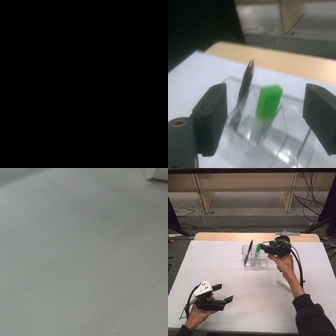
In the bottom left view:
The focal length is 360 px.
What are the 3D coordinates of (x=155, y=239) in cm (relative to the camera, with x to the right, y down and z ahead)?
(5.3, -0.9, 27.0)

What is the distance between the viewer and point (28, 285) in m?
0.209

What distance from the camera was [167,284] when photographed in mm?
237

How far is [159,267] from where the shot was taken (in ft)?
0.811

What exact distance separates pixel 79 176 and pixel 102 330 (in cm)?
16.3

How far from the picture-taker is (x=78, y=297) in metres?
0.211

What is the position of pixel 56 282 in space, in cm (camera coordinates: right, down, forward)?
(-1.7, 1.9, 21.6)

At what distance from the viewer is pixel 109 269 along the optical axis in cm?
23.5

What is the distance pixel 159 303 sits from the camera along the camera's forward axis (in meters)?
0.221

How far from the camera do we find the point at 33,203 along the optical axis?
27.2cm

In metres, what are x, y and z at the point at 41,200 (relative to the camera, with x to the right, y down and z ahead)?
(-0.033, -0.040, 0.279)

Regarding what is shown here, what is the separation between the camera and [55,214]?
0.267 m

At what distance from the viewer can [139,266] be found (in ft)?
0.800

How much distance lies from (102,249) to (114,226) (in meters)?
0.030

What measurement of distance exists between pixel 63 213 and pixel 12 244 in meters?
0.055
